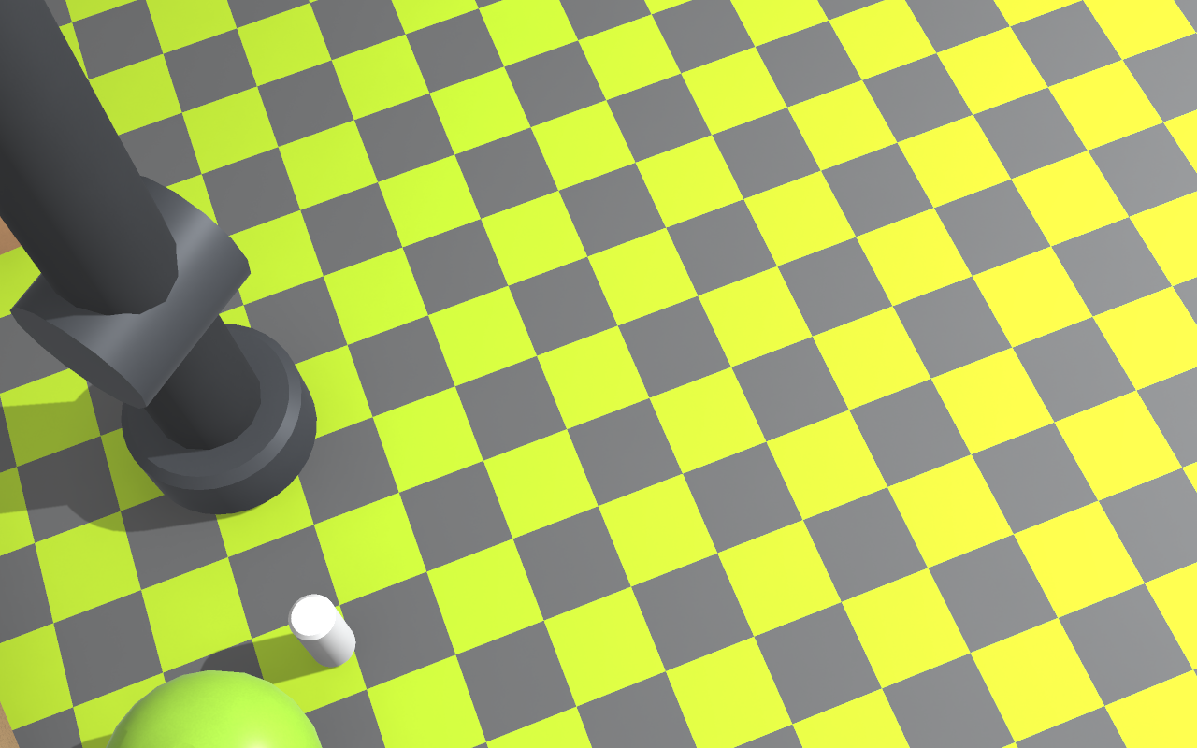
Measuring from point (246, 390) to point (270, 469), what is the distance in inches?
1.40

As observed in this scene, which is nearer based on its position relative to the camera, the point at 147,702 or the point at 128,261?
the point at 128,261

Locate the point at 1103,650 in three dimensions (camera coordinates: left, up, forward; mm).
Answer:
(-191, -105, 623)

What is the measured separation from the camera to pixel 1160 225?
0.701 meters

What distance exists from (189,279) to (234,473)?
0.365 ft

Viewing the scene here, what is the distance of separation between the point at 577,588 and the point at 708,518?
59 millimetres

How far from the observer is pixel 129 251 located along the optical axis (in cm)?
52.2

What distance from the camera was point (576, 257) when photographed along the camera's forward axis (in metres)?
0.716

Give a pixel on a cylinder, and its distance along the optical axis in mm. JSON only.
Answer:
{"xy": [322, 630], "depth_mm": 610}

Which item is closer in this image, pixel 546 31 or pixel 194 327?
pixel 194 327

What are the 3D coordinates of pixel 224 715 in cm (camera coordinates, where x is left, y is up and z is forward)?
(12.9, -11.8, 56.7)

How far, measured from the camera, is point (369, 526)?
668mm

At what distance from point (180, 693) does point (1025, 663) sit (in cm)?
31.2

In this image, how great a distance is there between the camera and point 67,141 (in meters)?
0.464

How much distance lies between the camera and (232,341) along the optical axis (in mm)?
624

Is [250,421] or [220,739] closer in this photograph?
[220,739]

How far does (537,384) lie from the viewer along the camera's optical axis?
0.690m

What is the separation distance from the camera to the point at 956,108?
734 millimetres
